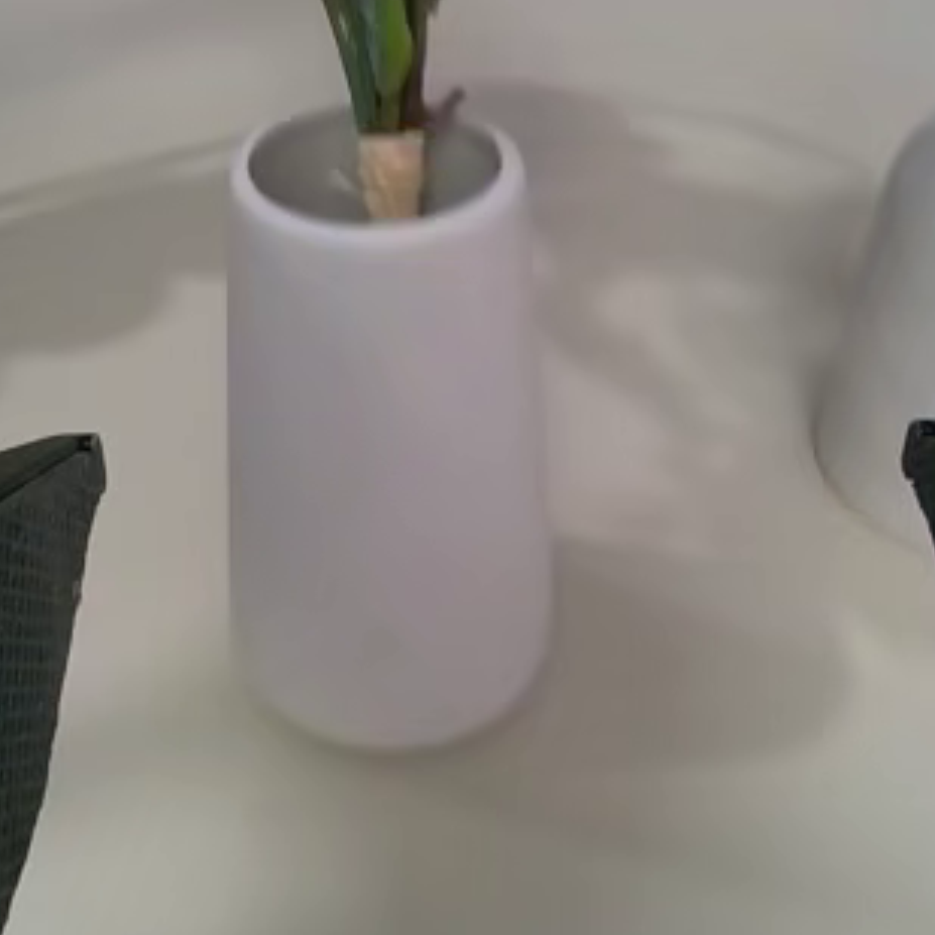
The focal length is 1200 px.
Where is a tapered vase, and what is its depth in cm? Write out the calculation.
Pixel: (382, 452)
Endpoints: (227, 433), (542, 427)
Size in pixels = sqrt((542 - 227)^2 + (433 - 427)^2) = 315 px
True size ≈ 6.6 cm
Depth = focal length * true size / size in pixels = 1200 * 6.6 / 315 = 25.1 cm
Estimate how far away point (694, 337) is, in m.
0.40
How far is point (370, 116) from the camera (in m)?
0.23
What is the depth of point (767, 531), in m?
0.33
